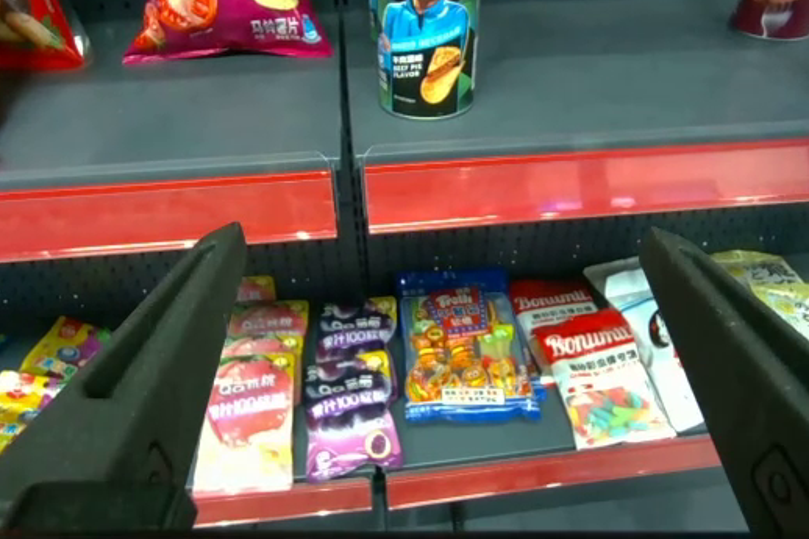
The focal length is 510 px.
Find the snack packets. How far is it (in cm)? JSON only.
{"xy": [455, 352], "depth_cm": 65.5}
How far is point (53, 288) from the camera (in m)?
0.695
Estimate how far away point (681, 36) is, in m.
0.441
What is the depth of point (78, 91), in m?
0.376
